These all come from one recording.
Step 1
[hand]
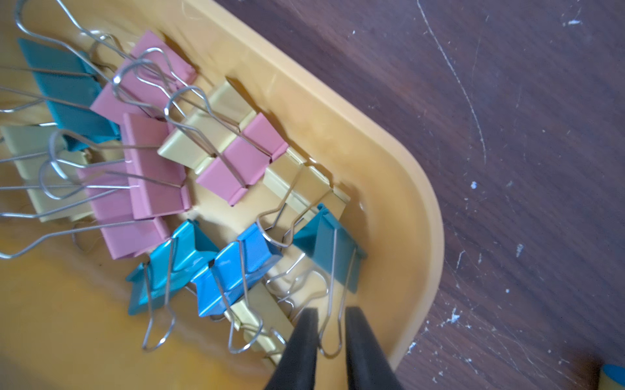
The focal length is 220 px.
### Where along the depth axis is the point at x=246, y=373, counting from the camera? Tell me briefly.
13.6 cm or so.

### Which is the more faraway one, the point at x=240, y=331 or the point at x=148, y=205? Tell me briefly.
The point at x=240, y=331 is more distant.

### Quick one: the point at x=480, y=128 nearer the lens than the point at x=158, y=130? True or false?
False.

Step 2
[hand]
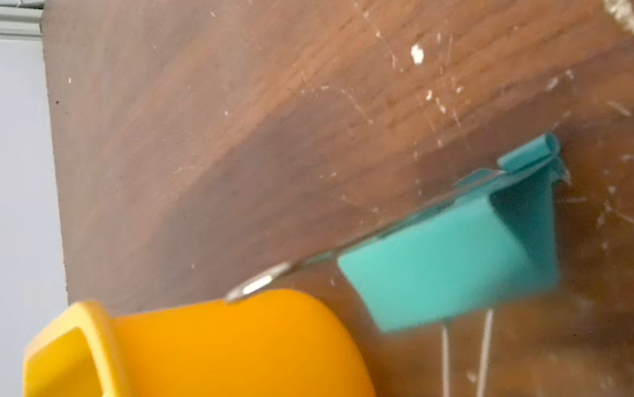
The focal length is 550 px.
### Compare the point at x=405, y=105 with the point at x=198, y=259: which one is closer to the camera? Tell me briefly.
The point at x=405, y=105 is nearer the lens.

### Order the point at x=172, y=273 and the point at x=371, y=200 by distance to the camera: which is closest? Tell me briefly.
That would be the point at x=371, y=200.

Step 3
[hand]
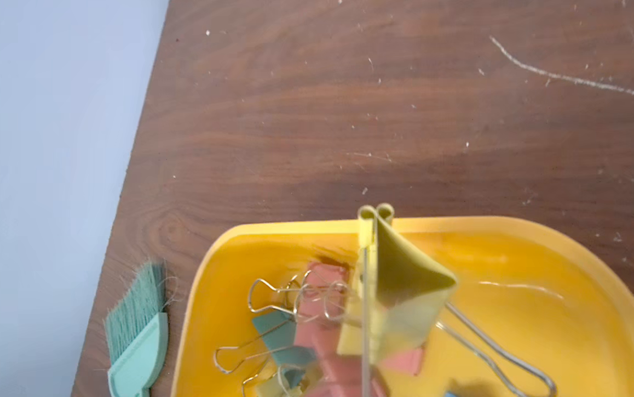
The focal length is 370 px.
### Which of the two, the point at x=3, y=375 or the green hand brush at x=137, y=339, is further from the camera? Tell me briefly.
The more distant is the point at x=3, y=375.

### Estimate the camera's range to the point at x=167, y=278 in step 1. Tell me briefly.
Depth: 13.2 cm.

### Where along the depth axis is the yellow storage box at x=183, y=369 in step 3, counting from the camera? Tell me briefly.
Looks like 24.1 cm.

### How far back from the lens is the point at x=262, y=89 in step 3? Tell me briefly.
38.6 cm, roughly.

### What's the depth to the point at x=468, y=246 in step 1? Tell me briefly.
About 16.5 cm.

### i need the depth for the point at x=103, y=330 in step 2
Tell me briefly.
About 13.8 cm from the camera.

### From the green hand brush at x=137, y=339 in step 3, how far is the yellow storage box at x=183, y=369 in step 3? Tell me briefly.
Estimated: 20.9 cm.

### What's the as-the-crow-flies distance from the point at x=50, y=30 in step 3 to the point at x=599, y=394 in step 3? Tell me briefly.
Straight line: 70.6 cm.

